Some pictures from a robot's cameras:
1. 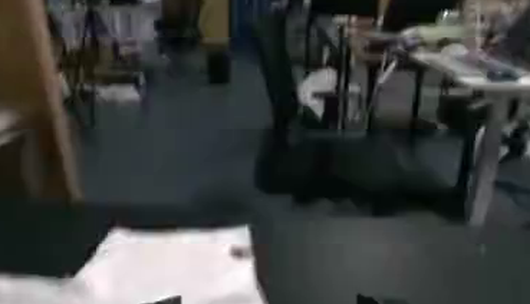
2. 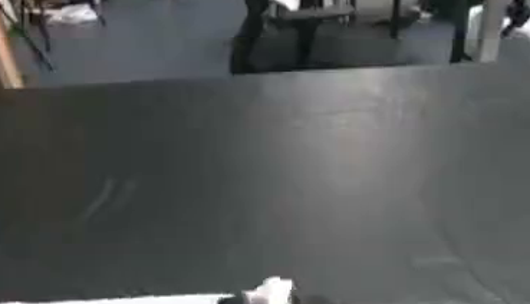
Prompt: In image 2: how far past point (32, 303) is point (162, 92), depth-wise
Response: 0.21 m

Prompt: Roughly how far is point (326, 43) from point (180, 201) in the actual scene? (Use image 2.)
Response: 1.27 m

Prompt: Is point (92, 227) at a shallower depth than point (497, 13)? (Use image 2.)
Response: yes

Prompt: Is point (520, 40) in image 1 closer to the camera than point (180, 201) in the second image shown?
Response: no

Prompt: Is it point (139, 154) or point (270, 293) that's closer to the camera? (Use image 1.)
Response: point (270, 293)

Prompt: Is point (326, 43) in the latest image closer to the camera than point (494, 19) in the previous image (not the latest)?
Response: yes

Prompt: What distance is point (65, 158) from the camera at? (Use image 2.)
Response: 0.33 m

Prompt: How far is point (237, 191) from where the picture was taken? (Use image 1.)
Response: 2.75 m

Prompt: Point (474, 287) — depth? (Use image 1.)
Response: 0.49 m

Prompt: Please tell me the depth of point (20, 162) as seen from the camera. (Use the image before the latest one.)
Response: 1.29 m

